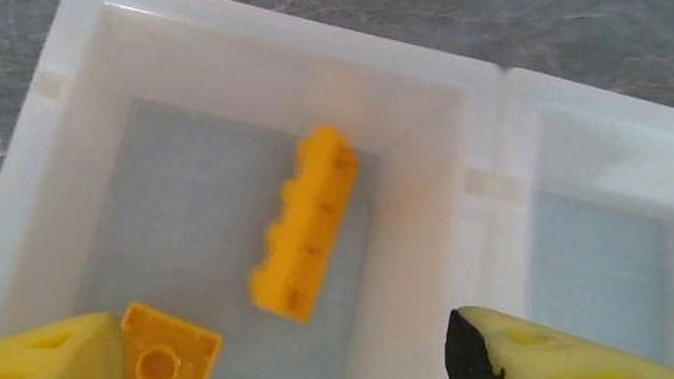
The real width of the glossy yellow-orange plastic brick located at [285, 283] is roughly 20 millimeters.
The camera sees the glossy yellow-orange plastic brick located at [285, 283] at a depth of 180 millimeters.
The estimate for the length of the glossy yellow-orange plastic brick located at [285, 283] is 64 millimeters.
